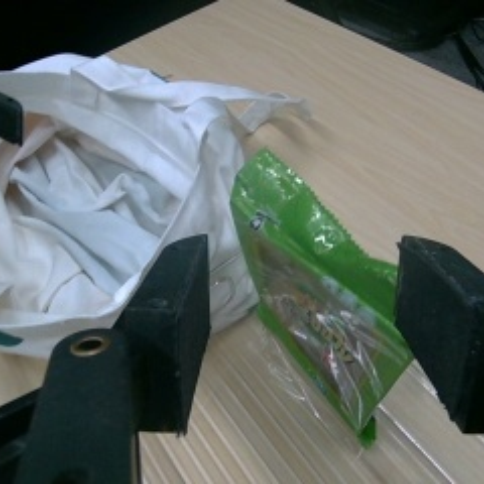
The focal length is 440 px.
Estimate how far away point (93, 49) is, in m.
0.737
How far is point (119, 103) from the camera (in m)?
0.368
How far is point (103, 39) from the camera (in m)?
0.733
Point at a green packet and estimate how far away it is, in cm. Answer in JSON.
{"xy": [327, 287], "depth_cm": 17.7}
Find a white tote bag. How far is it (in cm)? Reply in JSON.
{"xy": [13, 255], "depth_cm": 36.0}
